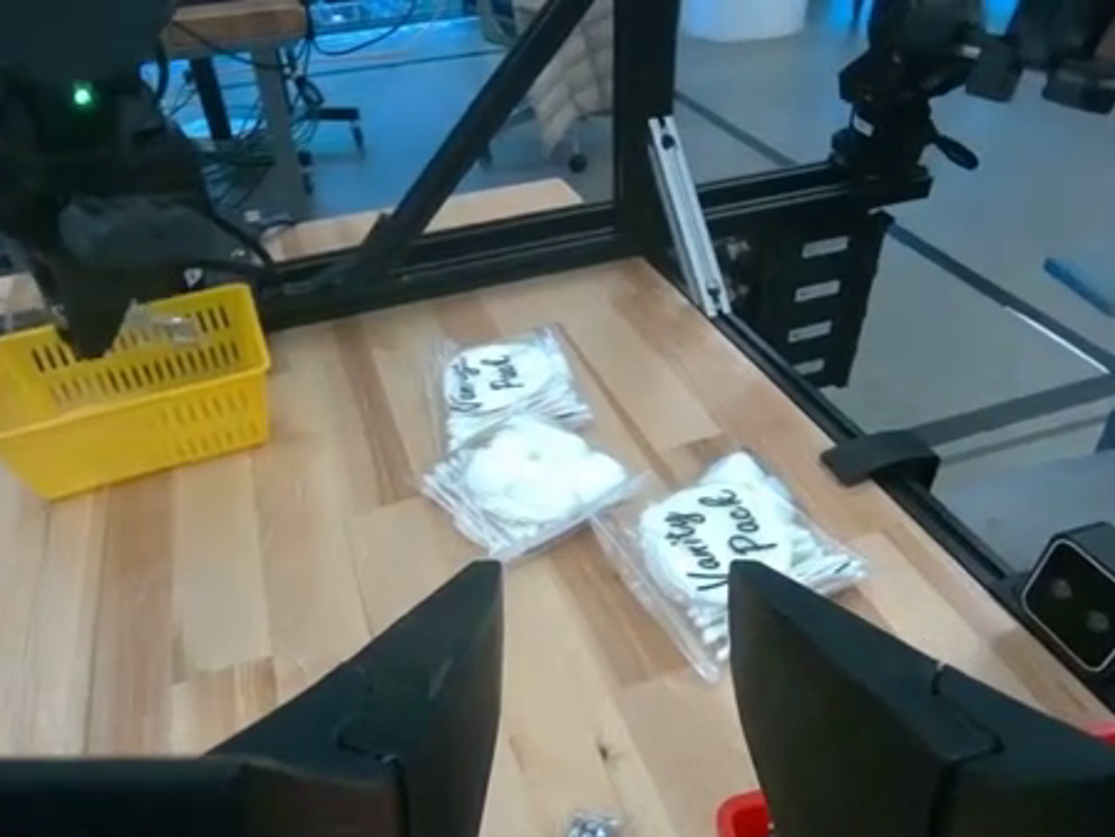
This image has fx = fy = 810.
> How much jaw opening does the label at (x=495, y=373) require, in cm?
6.4 cm
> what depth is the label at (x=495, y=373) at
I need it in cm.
48.1 cm
